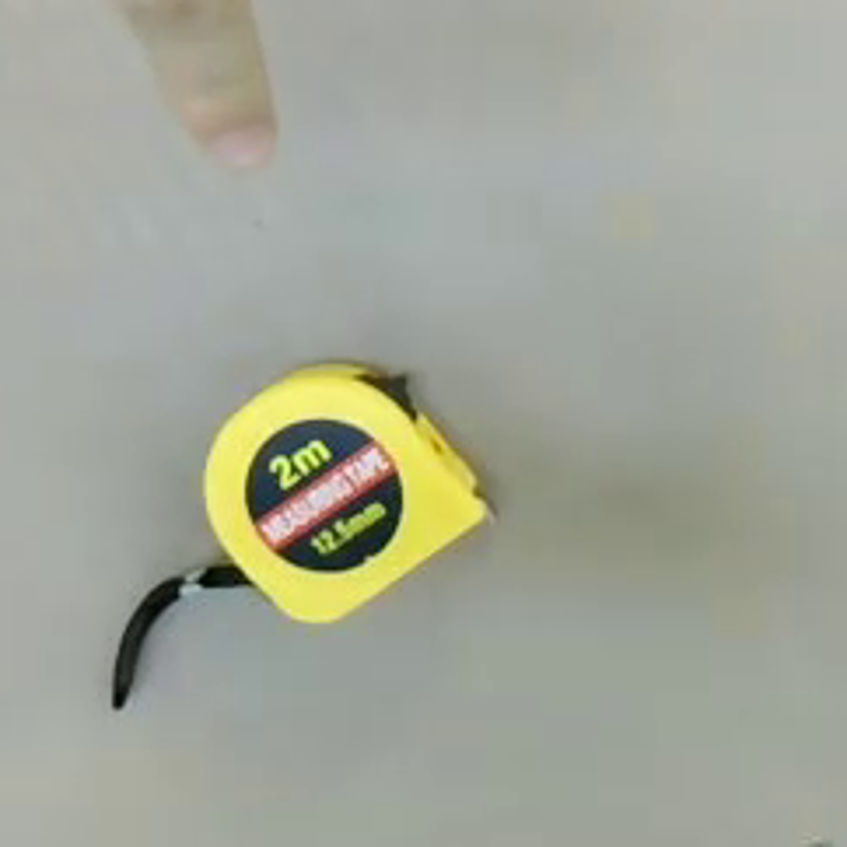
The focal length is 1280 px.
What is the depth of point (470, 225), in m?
0.305
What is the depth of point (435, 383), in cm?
31.8
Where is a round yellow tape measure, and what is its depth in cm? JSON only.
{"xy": [341, 488], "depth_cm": 30.6}
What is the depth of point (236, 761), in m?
0.357
